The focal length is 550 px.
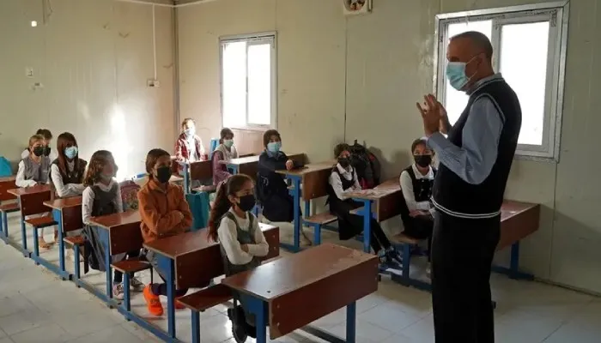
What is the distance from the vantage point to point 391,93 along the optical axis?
16.8 ft

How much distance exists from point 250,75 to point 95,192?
3280mm

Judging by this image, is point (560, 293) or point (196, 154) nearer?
point (560, 293)

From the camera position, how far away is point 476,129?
6.51 feet

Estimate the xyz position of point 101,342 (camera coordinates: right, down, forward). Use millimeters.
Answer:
(-1134, 977, 3133)

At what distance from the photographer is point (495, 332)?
331 cm

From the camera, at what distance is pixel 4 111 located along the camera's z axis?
624cm

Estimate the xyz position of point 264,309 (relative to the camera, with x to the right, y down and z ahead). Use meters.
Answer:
(-0.15, 0.58, 2.31)

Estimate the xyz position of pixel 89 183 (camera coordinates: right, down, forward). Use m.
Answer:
(-1.50, 0.09, 3.90)

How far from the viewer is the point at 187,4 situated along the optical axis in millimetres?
7438

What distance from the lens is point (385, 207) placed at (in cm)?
412

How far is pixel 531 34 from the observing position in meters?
4.24

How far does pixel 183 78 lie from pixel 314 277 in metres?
5.78

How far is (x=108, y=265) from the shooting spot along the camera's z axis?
139 inches

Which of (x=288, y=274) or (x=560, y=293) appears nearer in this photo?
(x=288, y=274)

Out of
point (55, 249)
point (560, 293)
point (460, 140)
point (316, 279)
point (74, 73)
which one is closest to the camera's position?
point (460, 140)

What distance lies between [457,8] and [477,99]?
9.29 feet

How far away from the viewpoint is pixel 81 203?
400 centimetres

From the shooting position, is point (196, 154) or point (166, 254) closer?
point (166, 254)

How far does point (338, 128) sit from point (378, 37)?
1007mm

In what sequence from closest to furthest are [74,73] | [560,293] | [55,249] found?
[560,293] → [55,249] → [74,73]

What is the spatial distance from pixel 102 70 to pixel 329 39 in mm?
3184

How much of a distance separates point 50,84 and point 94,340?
4375mm
